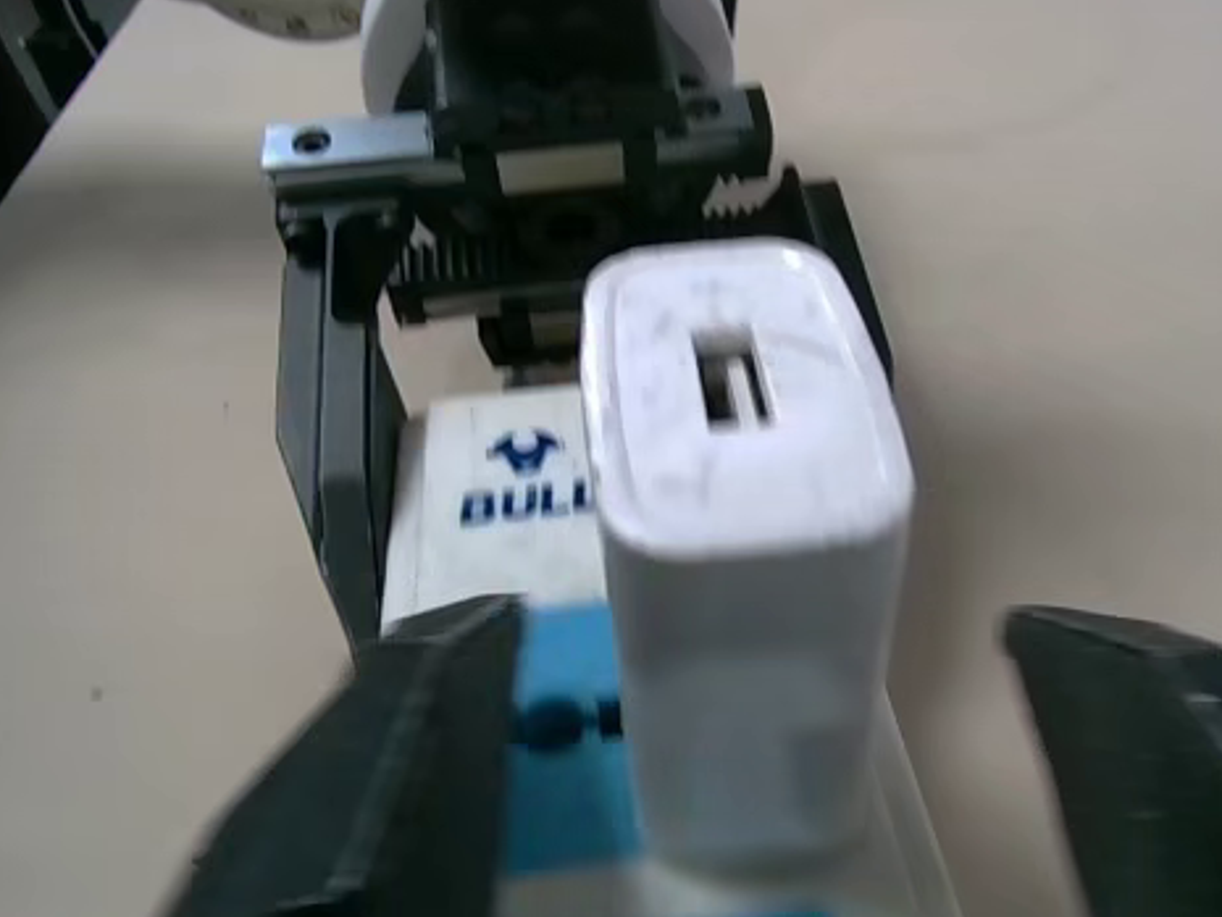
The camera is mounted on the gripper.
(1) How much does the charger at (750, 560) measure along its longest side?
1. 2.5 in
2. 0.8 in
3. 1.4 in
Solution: 1
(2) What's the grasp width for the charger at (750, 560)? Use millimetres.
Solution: 24 mm
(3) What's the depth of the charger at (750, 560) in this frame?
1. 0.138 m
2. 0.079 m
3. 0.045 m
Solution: 2
